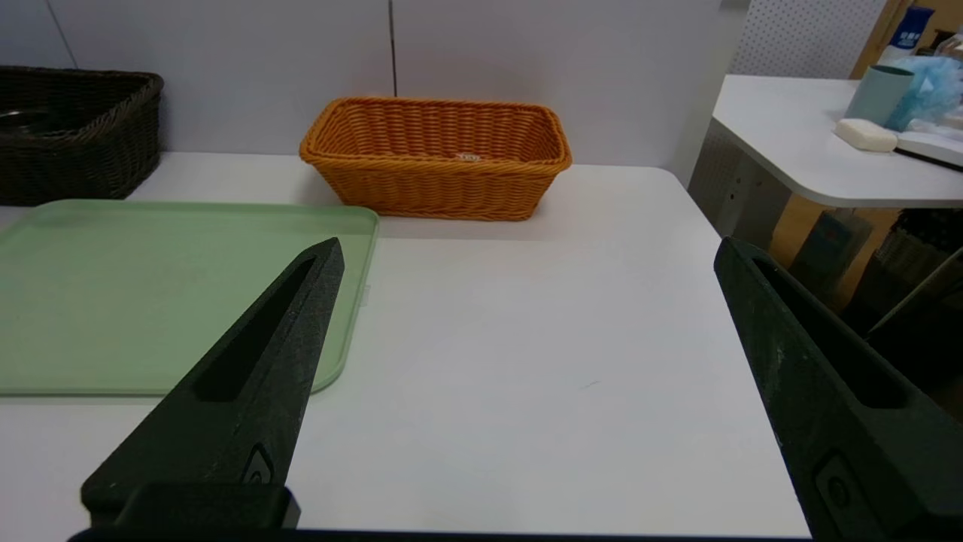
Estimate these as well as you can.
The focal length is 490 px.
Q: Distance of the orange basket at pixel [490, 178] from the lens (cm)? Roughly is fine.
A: The depth of the orange basket at pixel [490, 178] is 52cm.
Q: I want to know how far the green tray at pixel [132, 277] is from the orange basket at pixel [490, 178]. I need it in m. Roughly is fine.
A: The estimated distance from the orange basket at pixel [490, 178] to the green tray at pixel [132, 277] is 0.36m.
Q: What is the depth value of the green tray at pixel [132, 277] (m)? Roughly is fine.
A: The camera is separated from the green tray at pixel [132, 277] by 0.46m.
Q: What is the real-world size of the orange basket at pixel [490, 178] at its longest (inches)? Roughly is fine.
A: Physically, the orange basket at pixel [490, 178] is about 11in in length.
